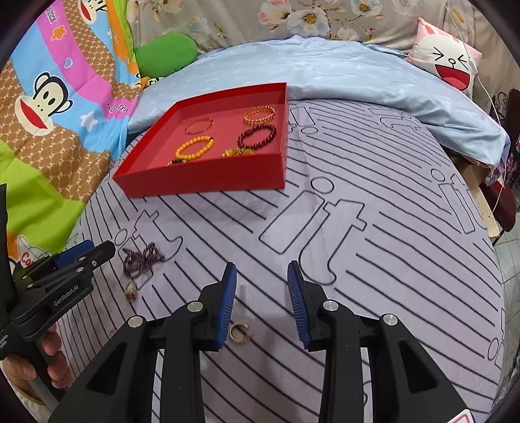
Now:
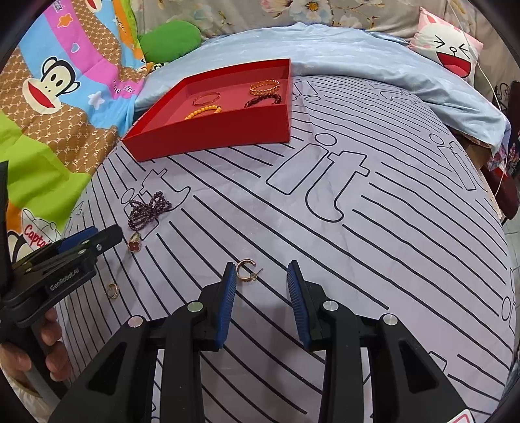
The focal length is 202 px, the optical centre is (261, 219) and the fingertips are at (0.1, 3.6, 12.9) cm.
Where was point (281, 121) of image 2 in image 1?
[275, 169]
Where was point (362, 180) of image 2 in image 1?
[358, 235]
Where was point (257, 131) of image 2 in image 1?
[250, 178]
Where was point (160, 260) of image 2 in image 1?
[155, 311]
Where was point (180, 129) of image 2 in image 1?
[170, 173]
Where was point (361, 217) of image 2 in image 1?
[354, 279]
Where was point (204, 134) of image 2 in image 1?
[196, 178]
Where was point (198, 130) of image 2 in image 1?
[190, 174]
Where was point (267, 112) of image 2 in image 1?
[260, 160]
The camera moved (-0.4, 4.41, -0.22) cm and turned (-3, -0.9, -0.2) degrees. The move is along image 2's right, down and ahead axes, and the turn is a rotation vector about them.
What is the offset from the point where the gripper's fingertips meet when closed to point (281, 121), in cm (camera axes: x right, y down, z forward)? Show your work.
Match in image 1: (275, 169)
Lens distortion: too large to triangulate
Estimated depth ≈ 19.5 cm
Right of the camera ≈ 2.2 cm
Down from the camera ≈ -10.3 cm
From the fingertips = (right, down, depth) - fingertips = (2.2, -10.3, 19.5) - (0.1, 3.6, 12.9) = (2.1, -13.9, 6.6) cm
Between the fingers? no
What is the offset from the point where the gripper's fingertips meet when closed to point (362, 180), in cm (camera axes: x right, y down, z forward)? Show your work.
Match in image 1: (358, 235)
Lens distortion: too large to triangulate
Estimated depth ≈ 17.4 cm
Right of the camera ≈ 9.8 cm
Down from the camera ≈ -3.7 cm
From the fingertips = (right, down, depth) - fingertips = (9.8, -3.7, 17.4) - (0.1, 3.6, 12.9) = (9.7, -7.3, 4.5) cm
Between the fingers? no
